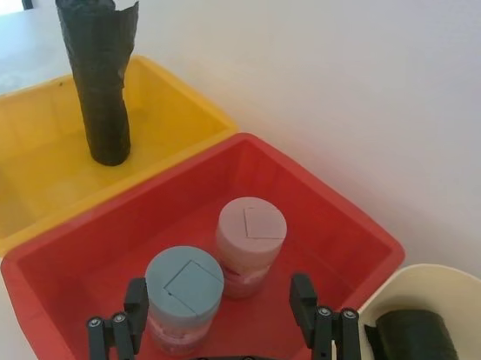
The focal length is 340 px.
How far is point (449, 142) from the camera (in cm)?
25.9
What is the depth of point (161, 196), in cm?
29.3
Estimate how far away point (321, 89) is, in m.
0.326
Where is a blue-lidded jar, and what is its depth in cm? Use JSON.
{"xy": [184, 291], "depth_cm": 20.7}
